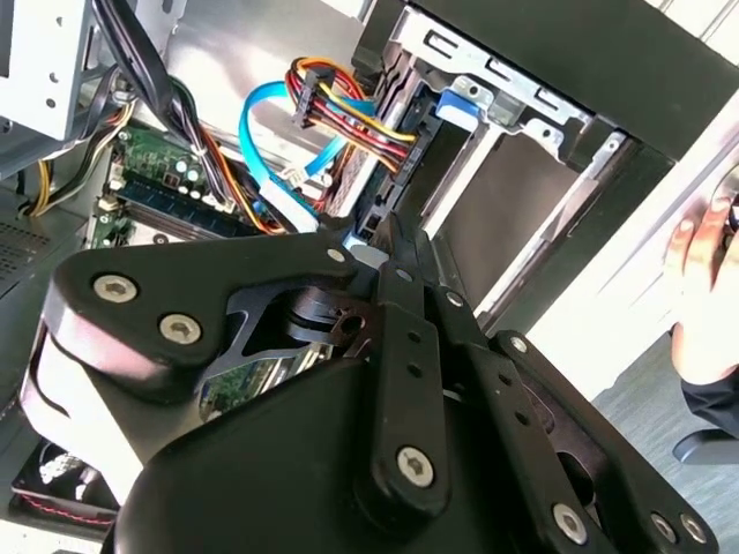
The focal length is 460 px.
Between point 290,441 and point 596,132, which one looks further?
point 596,132

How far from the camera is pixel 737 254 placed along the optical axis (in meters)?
0.35

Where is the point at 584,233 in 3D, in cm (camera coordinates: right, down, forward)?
(9.2, -1.7, 19.2)

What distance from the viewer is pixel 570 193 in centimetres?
18.9

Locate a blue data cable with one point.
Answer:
(255,157)

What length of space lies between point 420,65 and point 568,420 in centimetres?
16.1

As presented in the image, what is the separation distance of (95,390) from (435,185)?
16.4 centimetres

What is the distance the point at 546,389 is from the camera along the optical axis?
4.14 inches

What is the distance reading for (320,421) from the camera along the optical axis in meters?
0.07

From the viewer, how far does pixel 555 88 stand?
16.2 centimetres

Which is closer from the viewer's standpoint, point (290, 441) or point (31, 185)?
point (290, 441)

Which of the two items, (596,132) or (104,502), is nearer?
(596,132)

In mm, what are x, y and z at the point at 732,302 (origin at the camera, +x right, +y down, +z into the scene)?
(300, 24, 372)

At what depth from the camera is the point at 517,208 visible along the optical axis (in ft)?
0.87

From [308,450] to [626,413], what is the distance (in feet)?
6.55

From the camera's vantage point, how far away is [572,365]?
47.3 cm

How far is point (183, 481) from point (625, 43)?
0.18m

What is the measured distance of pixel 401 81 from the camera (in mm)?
223
